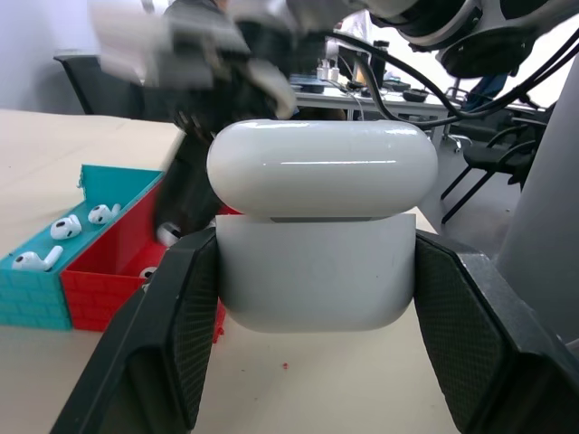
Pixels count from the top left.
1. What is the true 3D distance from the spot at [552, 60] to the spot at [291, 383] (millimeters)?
Around 327 mm, point to point.
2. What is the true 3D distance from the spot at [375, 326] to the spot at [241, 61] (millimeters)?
Around 140 mm, point to point.
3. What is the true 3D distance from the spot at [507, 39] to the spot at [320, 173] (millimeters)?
Around 269 mm, point to point.
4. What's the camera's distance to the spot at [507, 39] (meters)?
0.257 m.
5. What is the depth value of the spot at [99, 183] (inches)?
About 13.3 in from the camera.
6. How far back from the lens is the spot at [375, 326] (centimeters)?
8.9 cm from the camera.
